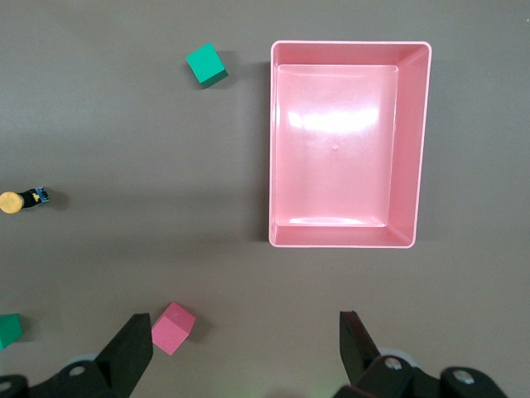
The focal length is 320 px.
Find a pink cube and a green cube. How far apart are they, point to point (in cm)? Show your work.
Pink cube: at (170, 331), depth ≈ 60.5 cm
Green cube: at (207, 65), depth ≈ 53.1 cm
Offset across the image ≈ 47.9 cm
Depth offset = 60.5 - 53.1 = 7.4 cm
Distance = sqrt(offset across the image^2 + depth offset^2) = sqrt(47.9^2 + 7.4^2) = 48.5 cm
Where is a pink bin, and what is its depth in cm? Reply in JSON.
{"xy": [349, 99], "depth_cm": 58.3}
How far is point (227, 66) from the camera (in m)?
0.578
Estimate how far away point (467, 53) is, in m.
0.565
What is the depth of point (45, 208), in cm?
63.1
